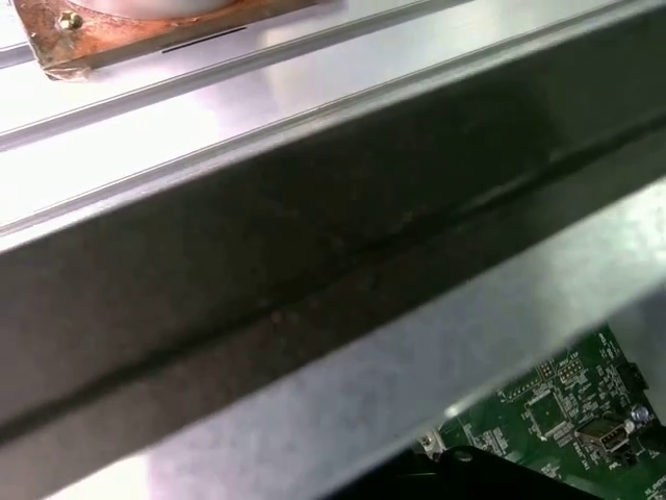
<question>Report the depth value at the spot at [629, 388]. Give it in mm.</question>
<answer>Maybe 191 millimeters.</answer>
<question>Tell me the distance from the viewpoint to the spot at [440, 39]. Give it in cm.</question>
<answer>Somewhere near 23.4 centimeters.</answer>
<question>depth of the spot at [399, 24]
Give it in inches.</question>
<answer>Roughly 9.1 inches.</answer>
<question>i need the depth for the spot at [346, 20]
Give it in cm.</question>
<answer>The camera is 22.5 centimeters from the spot at [346, 20].</answer>
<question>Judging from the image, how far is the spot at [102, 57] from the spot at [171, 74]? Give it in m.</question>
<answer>They're about 0.030 meters apart.</answer>
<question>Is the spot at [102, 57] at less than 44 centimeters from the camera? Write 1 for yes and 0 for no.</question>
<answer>1</answer>
